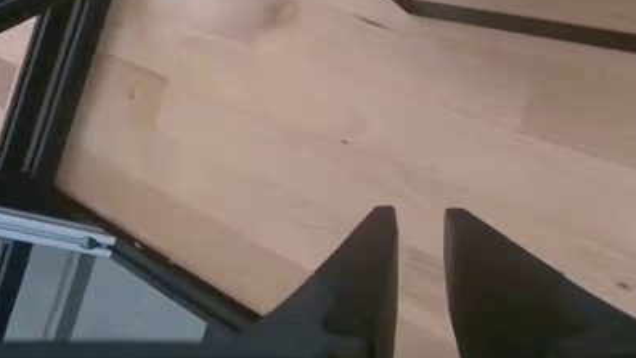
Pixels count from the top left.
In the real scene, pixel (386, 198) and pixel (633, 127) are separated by 0.162 m, point to point.
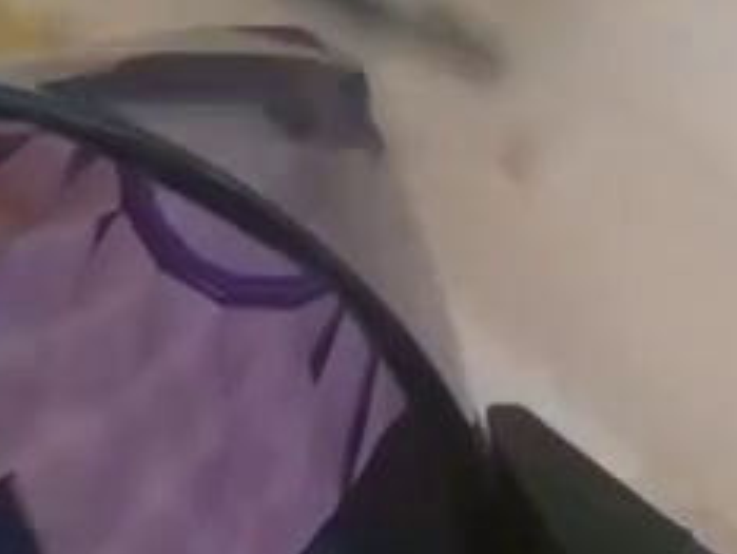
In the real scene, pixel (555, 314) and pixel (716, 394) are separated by 0.060 m, point to point.
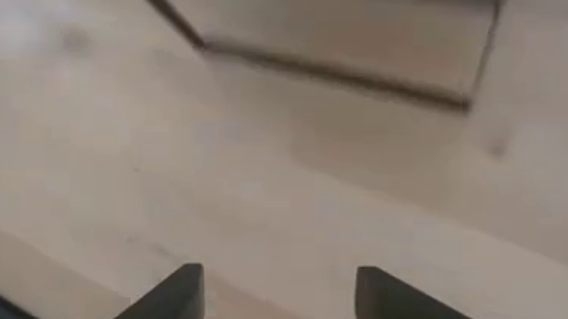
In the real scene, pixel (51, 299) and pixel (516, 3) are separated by 0.401 m, point to point.
